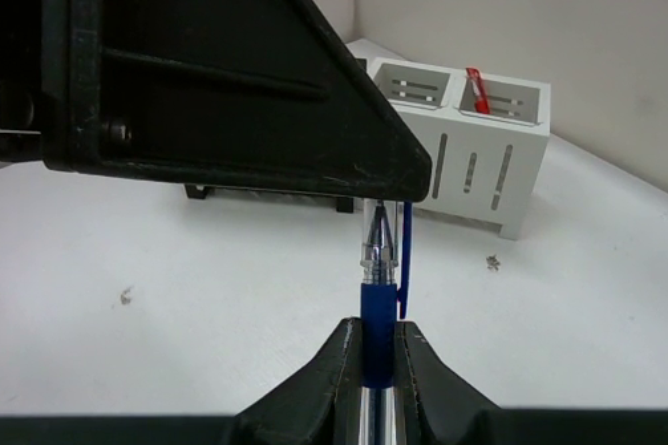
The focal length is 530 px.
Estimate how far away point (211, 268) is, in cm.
51.3
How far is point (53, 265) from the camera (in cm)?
50.6
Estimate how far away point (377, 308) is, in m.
0.14
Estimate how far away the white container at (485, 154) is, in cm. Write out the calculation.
Actual span ≈ 14.5 cm
Edge pixels: (441, 211), (463, 71)
Apparent span = √((463 − 441)² + (211 − 71)²) = 142 px
Depth = focal length × actual span / apparent span = 530 × 14.5 / 142 = 54.1 cm
